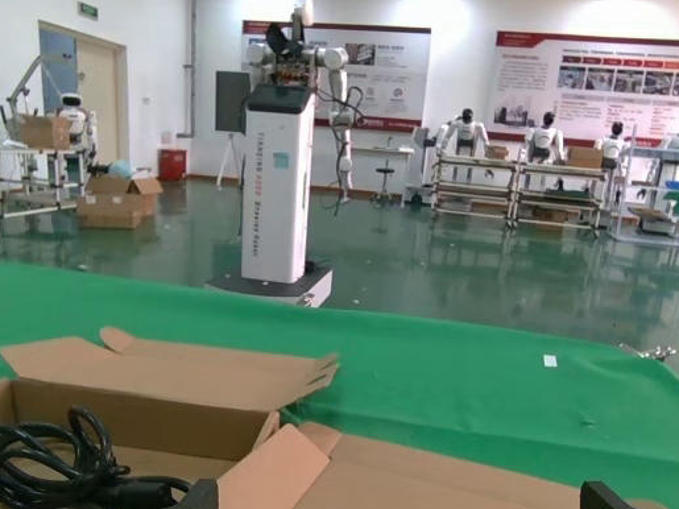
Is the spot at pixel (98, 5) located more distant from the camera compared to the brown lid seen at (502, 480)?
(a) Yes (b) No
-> (a) Yes
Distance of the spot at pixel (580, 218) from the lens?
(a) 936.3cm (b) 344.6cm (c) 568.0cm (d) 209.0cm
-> (c) 568.0cm
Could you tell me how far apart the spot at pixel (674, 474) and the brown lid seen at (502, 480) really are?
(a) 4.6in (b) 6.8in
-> (b) 6.8in
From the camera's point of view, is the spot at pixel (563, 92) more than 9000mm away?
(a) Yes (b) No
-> (b) No
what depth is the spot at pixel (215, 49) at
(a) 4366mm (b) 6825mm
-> (b) 6825mm
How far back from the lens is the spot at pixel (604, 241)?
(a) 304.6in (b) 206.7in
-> (b) 206.7in
